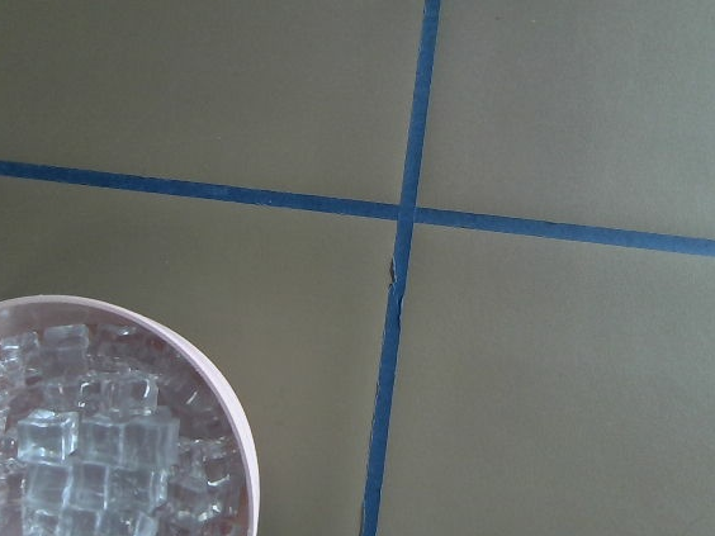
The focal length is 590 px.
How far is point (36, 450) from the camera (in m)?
0.314
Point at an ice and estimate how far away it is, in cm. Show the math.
Position in the image: (47, 433)
Endpoints: (18, 435), (76, 435)
Apparent size = 76 - 18 = 58 px
Real size: about 3.1 cm
Distance from the camera = focal length * real size / apparent size = 590 * 3.1 / 58 = 31.5 cm
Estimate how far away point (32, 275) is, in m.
0.384
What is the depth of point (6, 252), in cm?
38.6
